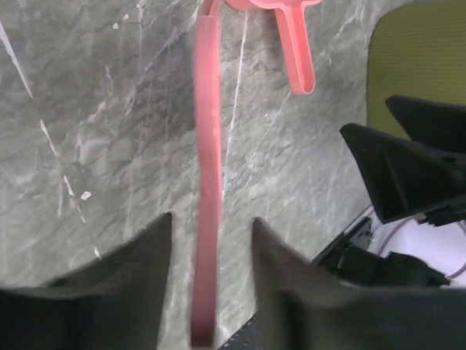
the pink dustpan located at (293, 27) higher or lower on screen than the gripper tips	higher
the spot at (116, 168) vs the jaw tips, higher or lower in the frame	higher
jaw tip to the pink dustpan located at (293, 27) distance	236 mm
